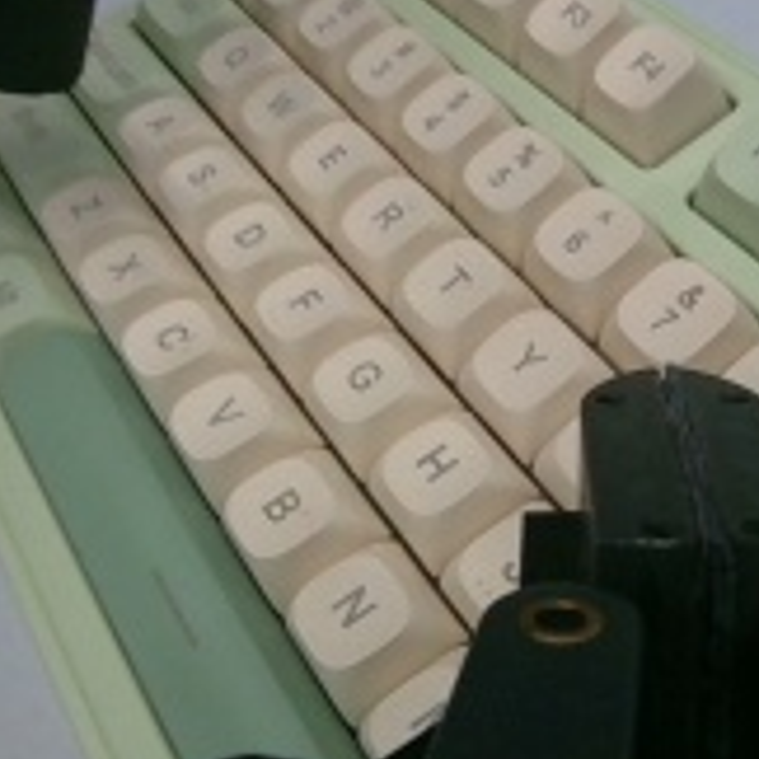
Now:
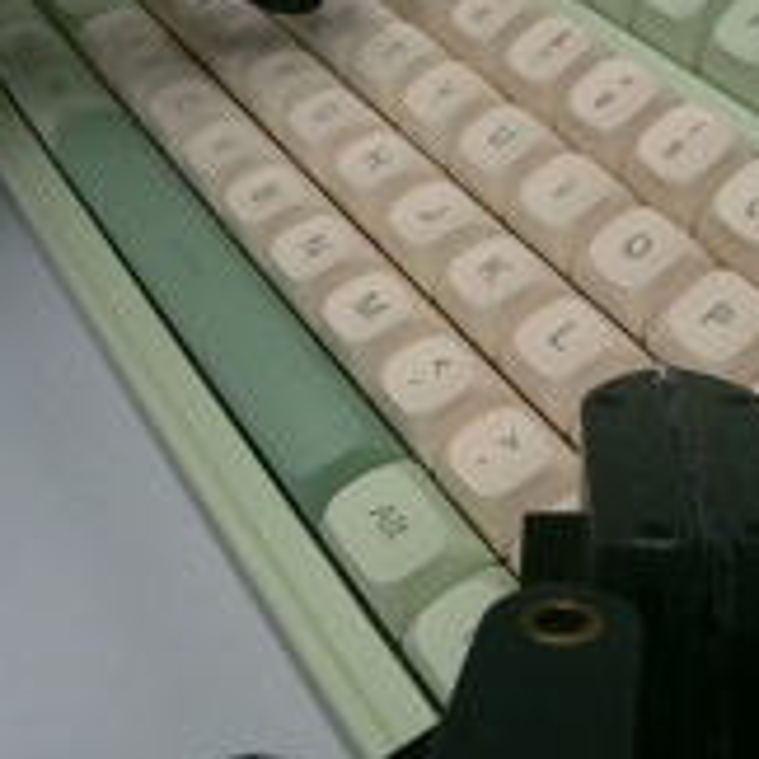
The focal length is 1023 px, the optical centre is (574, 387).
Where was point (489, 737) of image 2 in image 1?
on the gripper
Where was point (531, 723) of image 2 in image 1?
on the gripper
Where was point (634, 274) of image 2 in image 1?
out of view
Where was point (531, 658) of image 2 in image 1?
on the gripper
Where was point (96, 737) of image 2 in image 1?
out of view
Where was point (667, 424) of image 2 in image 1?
on the gripper
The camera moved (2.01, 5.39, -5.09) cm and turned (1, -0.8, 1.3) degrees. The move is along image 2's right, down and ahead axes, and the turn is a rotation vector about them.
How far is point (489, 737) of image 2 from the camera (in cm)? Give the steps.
Same point in image 1: it moves with the camera, so can't triangulate
Depth by eye ≈ 5.8 cm
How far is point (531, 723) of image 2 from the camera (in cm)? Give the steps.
Same point in image 1: it moves with the camera, so can't triangulate
Depth by eye ≈ 5.9 cm
